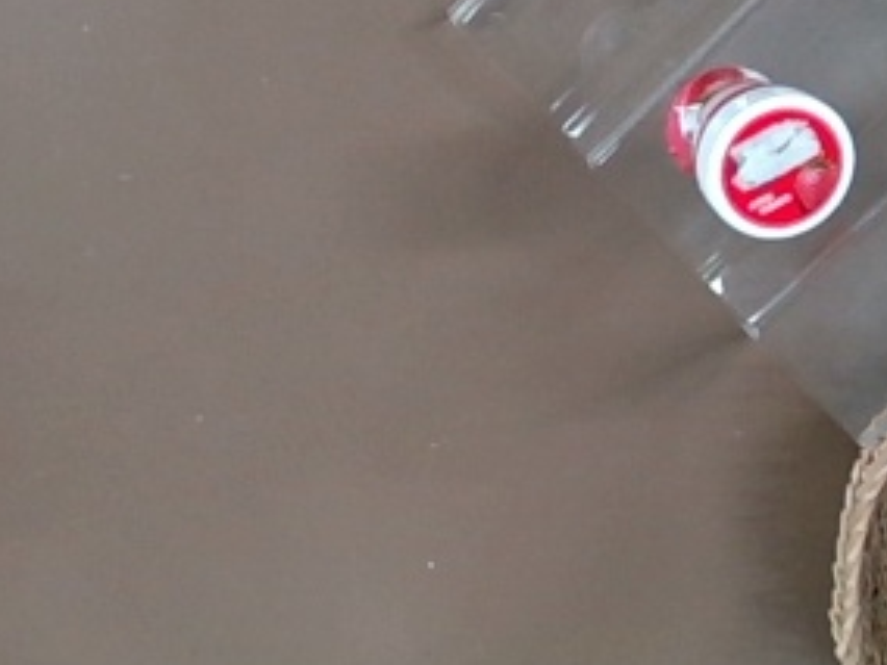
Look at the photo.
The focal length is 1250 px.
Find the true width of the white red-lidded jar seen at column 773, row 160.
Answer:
0.048m.
